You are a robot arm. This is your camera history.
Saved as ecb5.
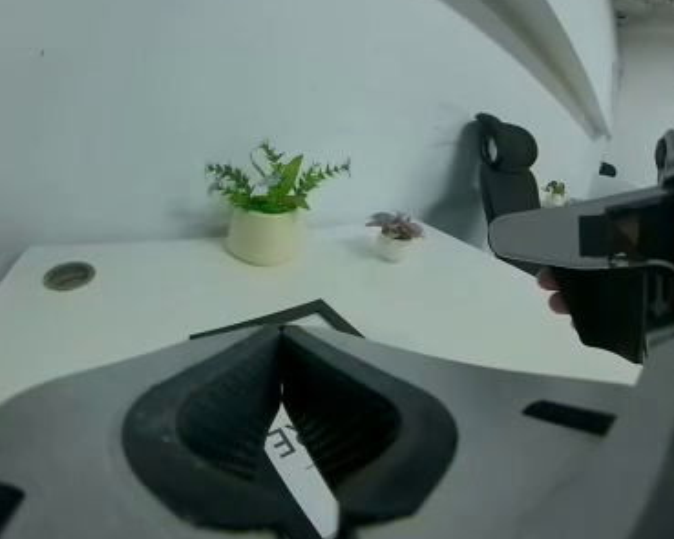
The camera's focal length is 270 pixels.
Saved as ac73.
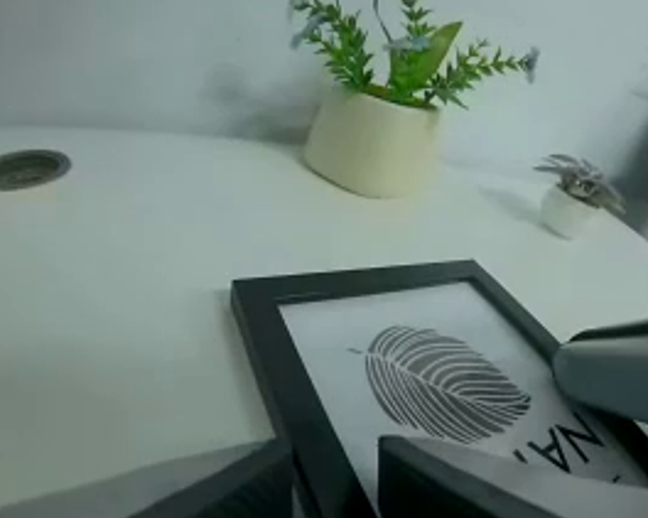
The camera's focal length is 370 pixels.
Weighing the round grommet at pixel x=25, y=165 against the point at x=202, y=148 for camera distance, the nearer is the round grommet at pixel x=25, y=165.
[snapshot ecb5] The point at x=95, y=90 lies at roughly 22.7 centimeters from the camera.
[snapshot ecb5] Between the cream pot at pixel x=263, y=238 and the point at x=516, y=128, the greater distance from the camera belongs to the point at x=516, y=128.
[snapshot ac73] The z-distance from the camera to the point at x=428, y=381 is 13.8 centimeters.
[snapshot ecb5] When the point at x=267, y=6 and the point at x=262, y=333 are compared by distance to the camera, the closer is the point at x=262, y=333.
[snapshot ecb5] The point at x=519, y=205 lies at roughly 76.9 centimeters from the camera.
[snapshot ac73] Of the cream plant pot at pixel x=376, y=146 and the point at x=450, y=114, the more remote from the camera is the point at x=450, y=114.
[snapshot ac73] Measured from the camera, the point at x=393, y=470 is 9.5 centimeters away.
